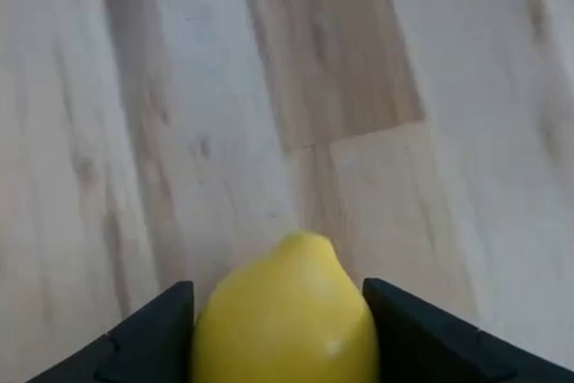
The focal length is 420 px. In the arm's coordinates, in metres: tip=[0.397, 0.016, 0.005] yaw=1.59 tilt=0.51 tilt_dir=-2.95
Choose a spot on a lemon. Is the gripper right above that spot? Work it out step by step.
Lemon: pixel (283, 350)
Where the gripper would land: (285, 294)
Error right in the picture ≈ 0.000 m
Error up in the picture ≈ -0.010 m
Picture right, in the arm's axes = (cos(yaw), sin(yaw)) = (cos(1.59), sin(1.59)) = (-0.019, 1.000)
Picture up, in the arm's axes = (-sin(yaw), cos(yaw)) = (-1.000, -0.019)
Move = error right × picture right + error up × picture up = 0.000 × (-0.019, 1.000) + (-0.010) × (-1.000, -0.019) = (0.010, 0.000) m
Goal = tip + move = (0.397, 0.016) + (0.010, 0.000) = (0.407, 0.016) m
Length of the move = √(0.010² + 0.000²) = 0.010 m
Lined up (within 0.02 m)? 0.010 < 0.02, so yes
